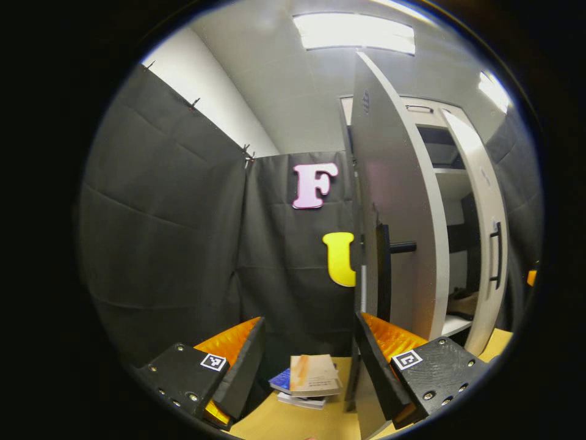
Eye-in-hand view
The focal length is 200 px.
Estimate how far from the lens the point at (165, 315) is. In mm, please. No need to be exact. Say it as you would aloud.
six hundred eighty-one millimetres
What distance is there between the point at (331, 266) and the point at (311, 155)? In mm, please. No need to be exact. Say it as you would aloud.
eight hundred sixty-five millimetres
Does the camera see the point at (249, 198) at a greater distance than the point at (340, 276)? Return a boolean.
true
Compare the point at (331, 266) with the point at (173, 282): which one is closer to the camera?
the point at (173, 282)
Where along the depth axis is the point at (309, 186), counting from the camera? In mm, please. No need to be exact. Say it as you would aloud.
one thousand two hundred fifty-three millimetres
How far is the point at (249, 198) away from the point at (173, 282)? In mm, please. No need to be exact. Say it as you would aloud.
seven hundred eighty-seven millimetres
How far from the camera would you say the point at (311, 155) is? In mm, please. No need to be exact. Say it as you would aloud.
one thousand three hundred nine millimetres
